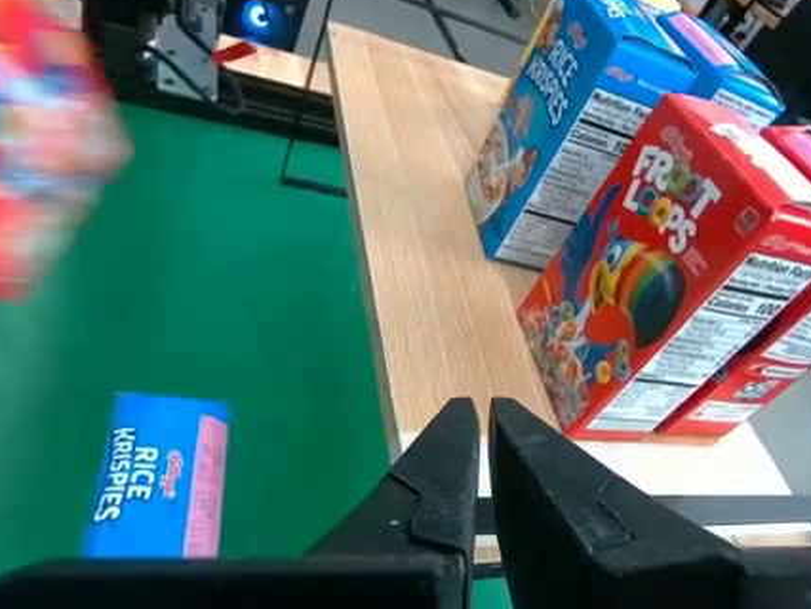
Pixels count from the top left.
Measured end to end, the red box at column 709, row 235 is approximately 123 millimeters.
